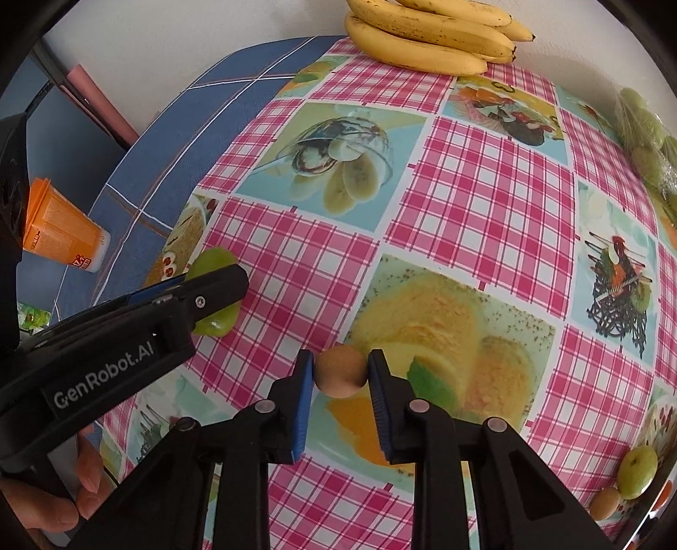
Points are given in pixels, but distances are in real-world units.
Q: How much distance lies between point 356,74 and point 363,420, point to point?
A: Close to 31.3cm.
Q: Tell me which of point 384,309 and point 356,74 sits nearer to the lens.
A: Point 384,309 is nearer.
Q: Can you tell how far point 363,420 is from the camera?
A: Around 12.0cm.
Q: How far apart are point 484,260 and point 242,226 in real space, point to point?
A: Around 16.1cm, point to point.
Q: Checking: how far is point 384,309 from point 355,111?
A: Straight line: 17.1cm.
